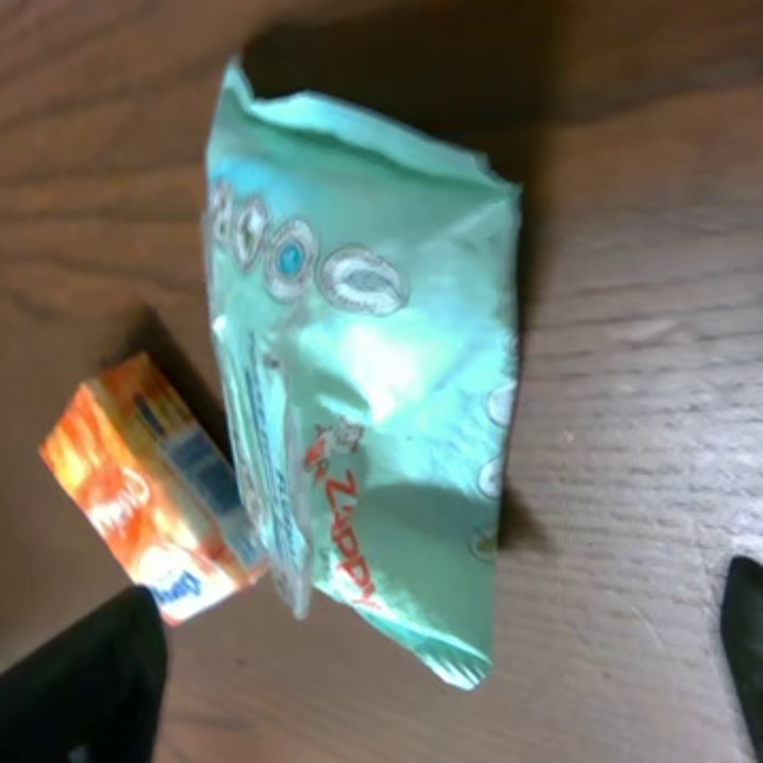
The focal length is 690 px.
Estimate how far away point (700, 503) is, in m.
0.13
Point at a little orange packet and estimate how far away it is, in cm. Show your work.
Position in the image: (138, 465)
Edge pixels: (80, 387), (232, 591)
Span in the image = √((232 − 80)² + (591 − 387)²) = 254 px
Actual span ≈ 7.3 cm
Depth = focal length × actual span ÷ span in the image = 690 × 7.3 ÷ 254 = 19.8 cm
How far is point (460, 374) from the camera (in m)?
0.12
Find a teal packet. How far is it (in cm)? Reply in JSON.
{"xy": [359, 223], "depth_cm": 11.4}
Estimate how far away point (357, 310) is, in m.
0.12
